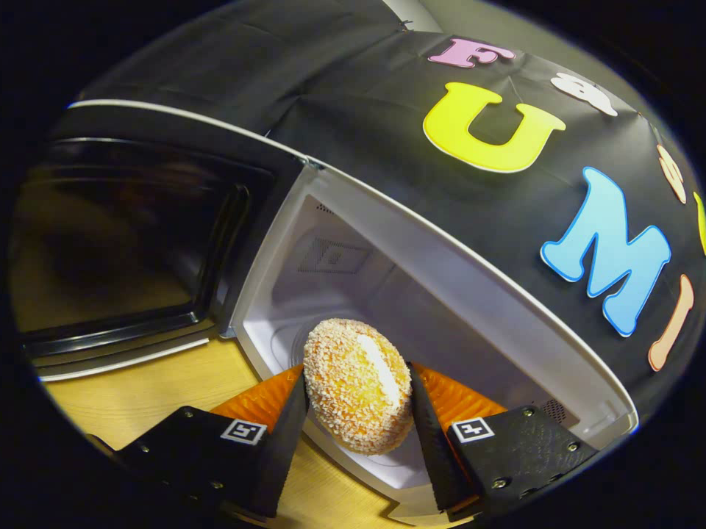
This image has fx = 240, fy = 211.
1. Please determine whether the spot at x=429, y=160 is closer to the camera than the spot at x=431, y=231.
[1] Yes [2] No
2
2. The spot at x=431, y=231 to the spot at x=429, y=160, how far?
[1] 1914 millimetres [2] 231 millimetres [3] 945 millimetres [4] 467 millimetres
4
3. depth of the spot at x=402, y=187
[1] 519 millimetres [2] 1016 millimetres
1
4. Can you tell me which is farther away, the spot at x=373, y=225 or the spot at x=265, y=257?
[1] the spot at x=265, y=257 [2] the spot at x=373, y=225
1
5. distance from the spot at x=376, y=360 to the spot at x=265, y=257?
[1] 35 millimetres [2] 71 millimetres [3] 147 millimetres
3
6. depth of the spot at x=252, y=357
[1] 69 millimetres [2] 102 millimetres [3] 222 millimetres [4] 151 millimetres
3
7. Tell me the distance between the camera and the spot at x=376, y=360.
[1] 114 millimetres [2] 58 millimetres
1
